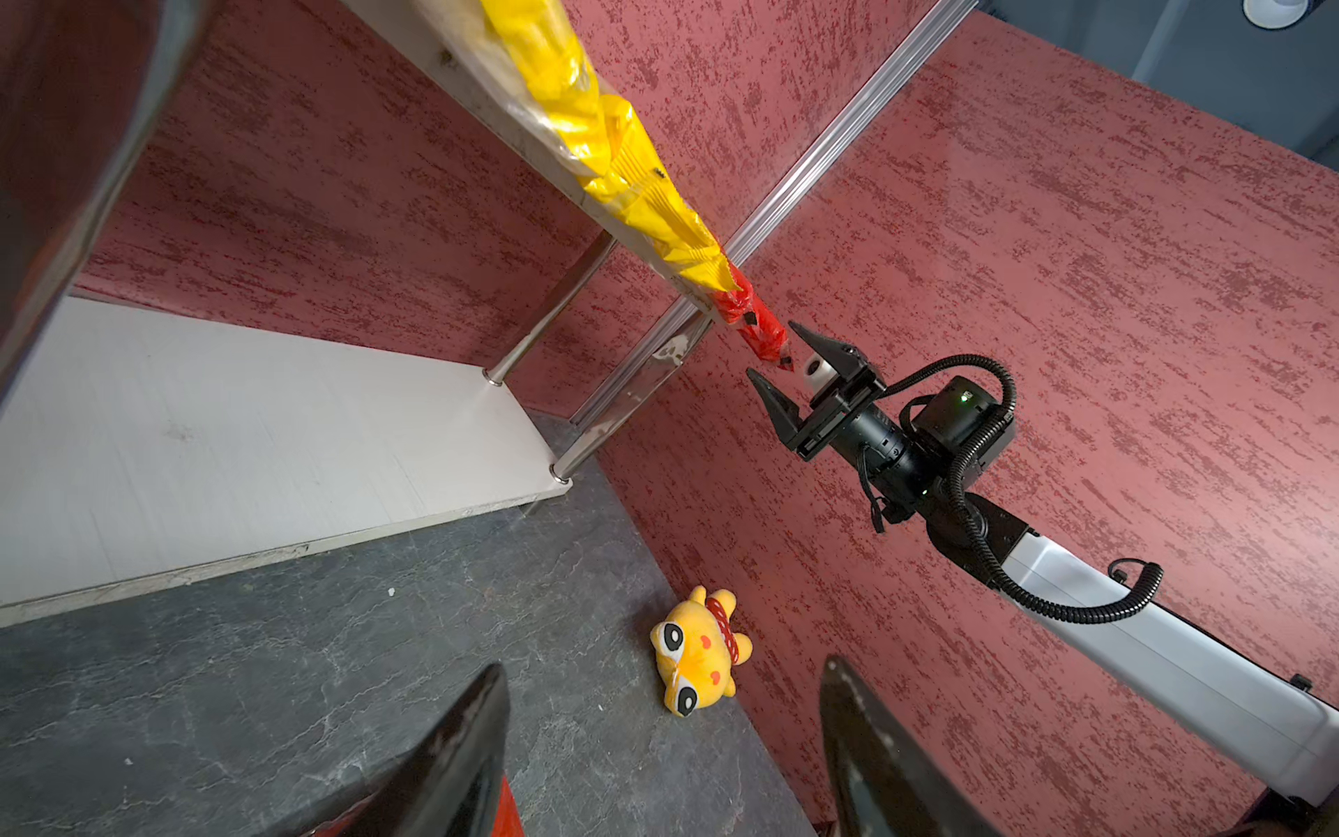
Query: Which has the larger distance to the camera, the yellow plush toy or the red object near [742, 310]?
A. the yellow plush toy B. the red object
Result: A.
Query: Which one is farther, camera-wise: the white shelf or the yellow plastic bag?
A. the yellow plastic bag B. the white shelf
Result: B.
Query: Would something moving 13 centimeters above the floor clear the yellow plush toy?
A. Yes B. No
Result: A.
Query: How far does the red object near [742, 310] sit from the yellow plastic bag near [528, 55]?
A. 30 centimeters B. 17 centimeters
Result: A.
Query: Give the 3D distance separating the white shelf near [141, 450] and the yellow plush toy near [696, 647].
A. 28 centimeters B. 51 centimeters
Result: B.
